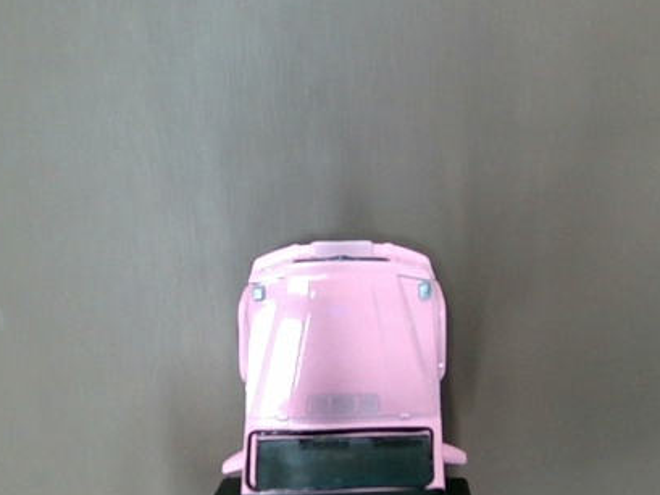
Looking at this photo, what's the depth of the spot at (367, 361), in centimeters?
14.1 centimeters.
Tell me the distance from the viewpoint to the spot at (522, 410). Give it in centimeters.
17.5 centimeters.
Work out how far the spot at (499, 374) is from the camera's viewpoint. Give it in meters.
0.174 meters.
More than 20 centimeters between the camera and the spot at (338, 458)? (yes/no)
No.
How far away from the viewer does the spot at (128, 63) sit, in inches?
6.8 inches.
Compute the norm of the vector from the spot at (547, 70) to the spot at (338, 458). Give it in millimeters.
117 millimeters.
